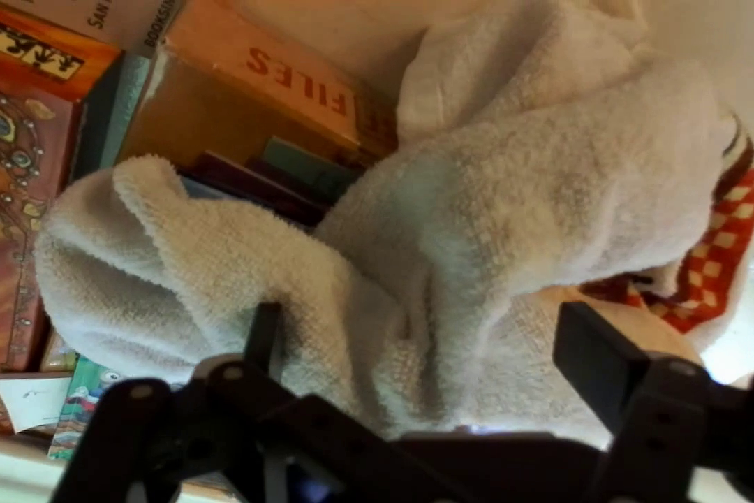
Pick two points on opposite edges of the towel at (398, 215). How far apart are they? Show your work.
Real size ≈ 20.8 cm
Opposite edges: (55, 204), (706, 226)
Apparent size = √((706 − 55)² + (226 − 204)²) = 651 px
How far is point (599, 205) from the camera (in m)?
0.137
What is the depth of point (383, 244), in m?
0.156
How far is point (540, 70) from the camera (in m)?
0.153
